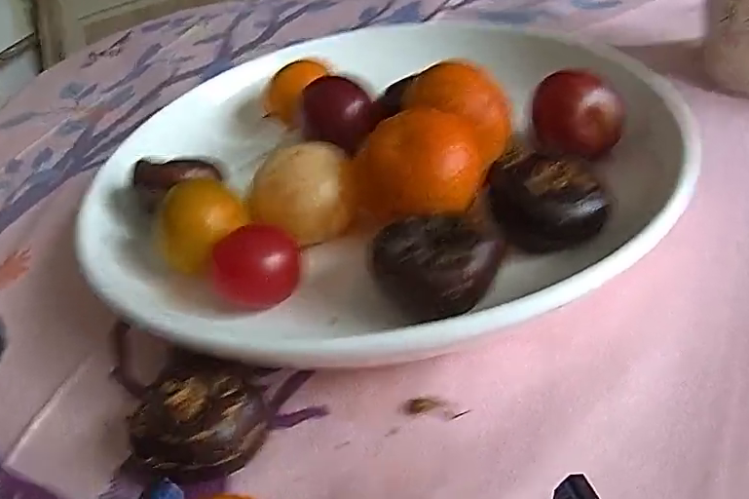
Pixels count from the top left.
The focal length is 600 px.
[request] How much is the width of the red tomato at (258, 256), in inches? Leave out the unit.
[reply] 1
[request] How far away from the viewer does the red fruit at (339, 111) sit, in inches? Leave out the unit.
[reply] 10
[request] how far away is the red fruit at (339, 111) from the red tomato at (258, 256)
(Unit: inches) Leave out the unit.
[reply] 4
